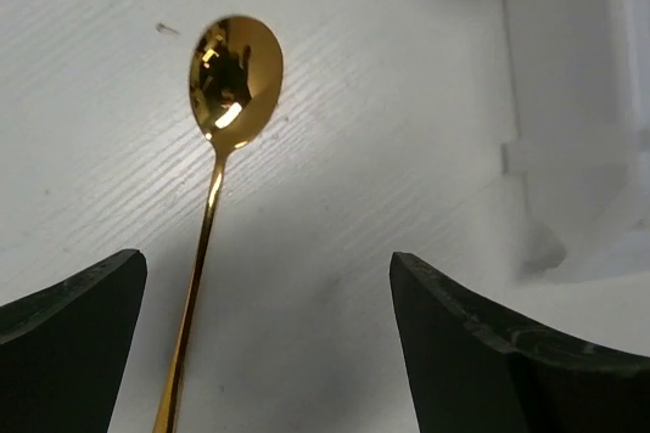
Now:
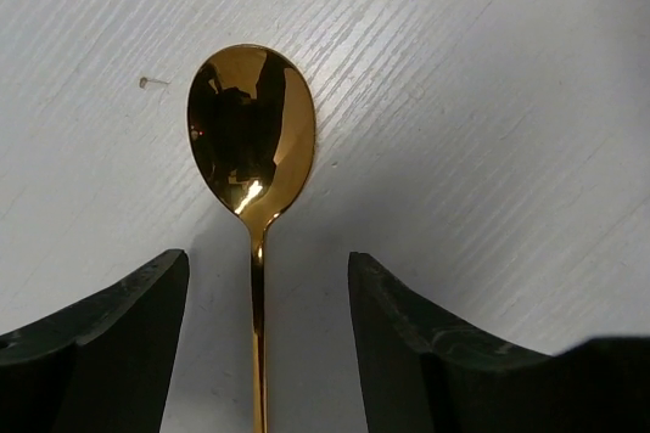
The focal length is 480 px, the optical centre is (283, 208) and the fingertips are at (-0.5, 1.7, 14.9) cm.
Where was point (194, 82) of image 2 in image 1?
[202, 33]
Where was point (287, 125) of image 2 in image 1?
[264, 73]
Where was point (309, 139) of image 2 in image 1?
[276, 88]
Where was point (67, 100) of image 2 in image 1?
[97, 24]
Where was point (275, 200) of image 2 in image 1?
[243, 128]
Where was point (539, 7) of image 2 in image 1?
[438, 48]
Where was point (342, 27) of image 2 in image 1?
[310, 28]
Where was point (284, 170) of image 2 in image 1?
[256, 103]
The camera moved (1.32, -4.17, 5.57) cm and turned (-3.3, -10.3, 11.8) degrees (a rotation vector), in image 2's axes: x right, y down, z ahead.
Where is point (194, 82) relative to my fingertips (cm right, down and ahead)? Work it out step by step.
Match in image 1: (202, 33)
Lens distortion: small
With the camera's turn undone = (202, 33) rotated by (3.3, 10.3, -11.8) degrees = (251, 17)
Shift in y = 17 - 82 = -65 px
Pixels from centre = 17 - 208 = -191 px
Depth = (focal length * move down - pixels from centre * move ahead) / shift = (480 * (-4.17) - (-191) * 5.57) / (-65) = (-2001.6 - (-1063.87)) / (-65) = -937.73 / (-65) = 14.4 cm
Right of the camera = (x - centre x) * depth / focal length = (194 - 283) * 14.4 / 480 = -2.7 cm
Down from the camera = (y - centre y) * depth / focal length = (82 - 208) * 14.4 / 480 = -3.8 cm
From the fingertips = (right, down, depth) - fingertips = (-2.7, -3.8, 14.4) - (-0.5, 1.7, 14.9) = (-2.2, -5.5, -0.5) cm
Between the fingers? no
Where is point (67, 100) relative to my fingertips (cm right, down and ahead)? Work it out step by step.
Match in image 1: (97, 24)
Lens distortion: small
With the camera's turn undone = (97, 24) rotated by (3.3, 10.3, -11.8) degrees = (153, 36)
Shift in x = 153 - 67 = 86 px
Pixels from centre = 153 - 283 = -130 px
Depth = (focal length * move right - pixels from centre * move ahead) / shift = (480 * 1.32 - (-130) * 5.57) / 86 = (633.6 - (-724.1)) / 86 = 1357.7 / 86 = 15.8 cm
Right of the camera = (x - centre x) * depth / focal length = (67 - 283) * 15.8 / 480 = -7.1 cm
Down from the camera = (y - centre y) * depth / focal length = (100 - 208) * 15.8 / 480 = -3.6 cm
From the fingertips = (right, down, depth) - fingertips = (-7.1, -3.6, 15.8) - (-0.5, 1.7, 14.9) = (-6.6, -5.3, 0.9) cm
Between the fingers? no
